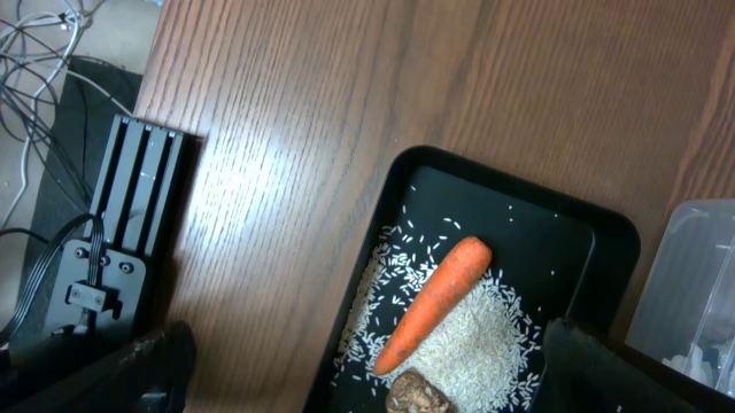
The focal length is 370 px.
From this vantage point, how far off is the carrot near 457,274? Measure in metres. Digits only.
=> 0.277
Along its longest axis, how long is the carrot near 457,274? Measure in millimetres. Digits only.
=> 136
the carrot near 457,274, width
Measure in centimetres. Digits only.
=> 2.7
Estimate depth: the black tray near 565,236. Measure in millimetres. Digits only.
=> 298
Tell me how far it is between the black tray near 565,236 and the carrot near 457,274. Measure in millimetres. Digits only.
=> 98
